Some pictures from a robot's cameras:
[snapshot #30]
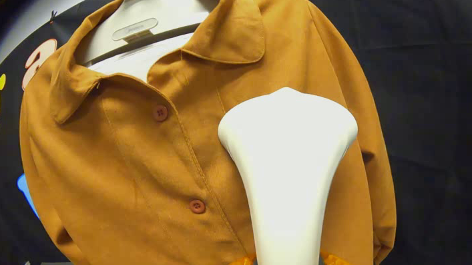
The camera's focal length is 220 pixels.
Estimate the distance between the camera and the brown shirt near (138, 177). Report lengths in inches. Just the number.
7.1
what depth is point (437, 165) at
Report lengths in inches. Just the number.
15.7
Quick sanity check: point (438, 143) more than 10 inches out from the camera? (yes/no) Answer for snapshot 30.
yes
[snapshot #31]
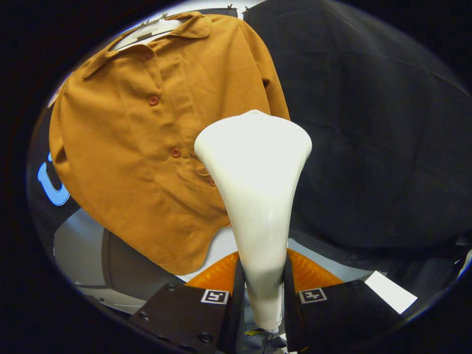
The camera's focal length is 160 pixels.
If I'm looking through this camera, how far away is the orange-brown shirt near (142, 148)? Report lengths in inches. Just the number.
7.9
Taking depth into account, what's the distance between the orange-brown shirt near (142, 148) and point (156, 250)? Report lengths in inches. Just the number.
8.3
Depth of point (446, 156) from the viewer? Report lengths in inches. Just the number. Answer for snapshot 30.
14.7
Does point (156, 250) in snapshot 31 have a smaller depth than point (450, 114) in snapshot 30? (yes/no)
yes
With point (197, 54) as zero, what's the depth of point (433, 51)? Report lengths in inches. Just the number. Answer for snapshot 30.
7.8
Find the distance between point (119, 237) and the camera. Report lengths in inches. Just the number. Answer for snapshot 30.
7.0
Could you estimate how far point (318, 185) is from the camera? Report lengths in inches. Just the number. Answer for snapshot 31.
27.6
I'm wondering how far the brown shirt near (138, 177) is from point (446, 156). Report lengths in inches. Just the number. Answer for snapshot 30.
26.0
